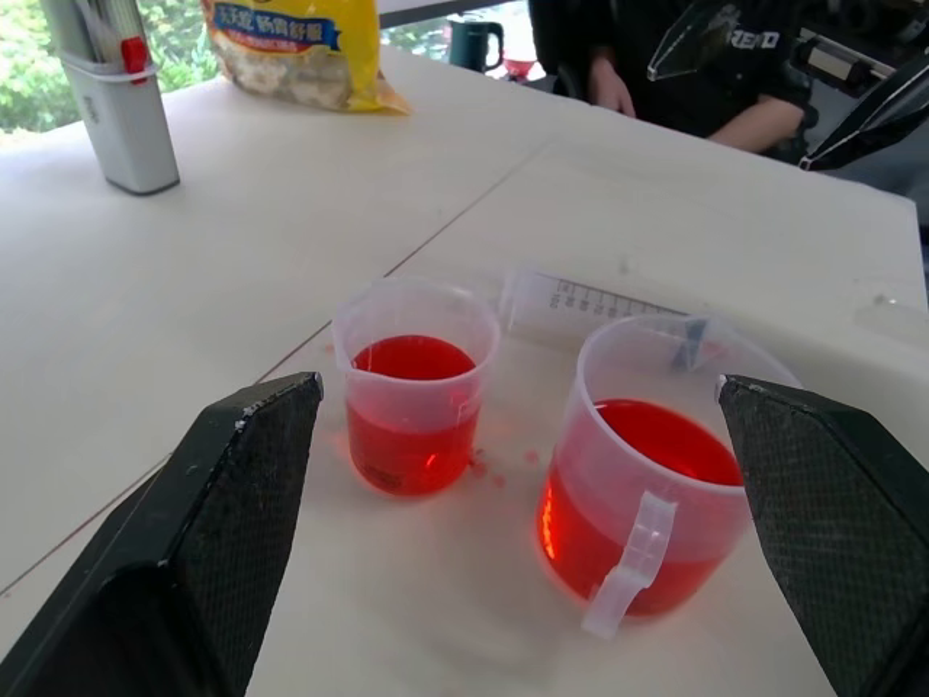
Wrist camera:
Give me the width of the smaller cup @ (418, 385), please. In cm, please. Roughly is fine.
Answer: About 6 cm.
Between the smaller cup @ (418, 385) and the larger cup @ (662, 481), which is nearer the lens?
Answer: The larger cup.
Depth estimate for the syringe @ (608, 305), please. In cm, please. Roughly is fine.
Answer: About 36 cm.
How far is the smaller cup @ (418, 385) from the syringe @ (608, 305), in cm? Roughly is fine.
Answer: About 18 cm.
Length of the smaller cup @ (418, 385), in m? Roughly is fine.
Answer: About 0.11 m.
